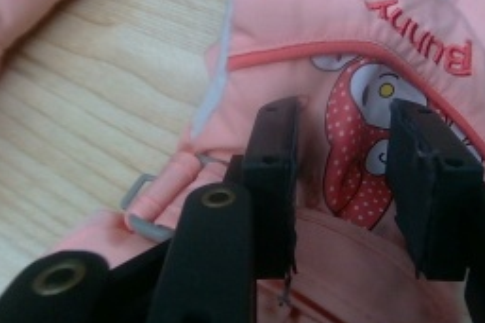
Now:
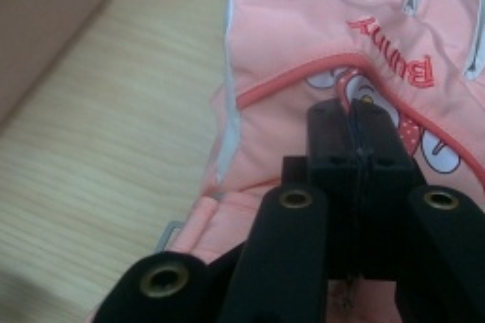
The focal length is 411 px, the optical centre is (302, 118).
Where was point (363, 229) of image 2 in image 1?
moved
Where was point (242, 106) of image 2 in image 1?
moved
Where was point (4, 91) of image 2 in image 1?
out of view
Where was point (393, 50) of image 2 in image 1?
moved
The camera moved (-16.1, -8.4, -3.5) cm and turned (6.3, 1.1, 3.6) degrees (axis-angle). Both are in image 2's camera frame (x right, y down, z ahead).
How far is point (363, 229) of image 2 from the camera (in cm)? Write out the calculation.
In image 1: it moved, so can't triangulate
Depth by eye ≈ 8.2 cm
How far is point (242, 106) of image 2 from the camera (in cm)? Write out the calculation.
In image 1: it moved, so can't triangulate
Depth by eye ≈ 12.2 cm
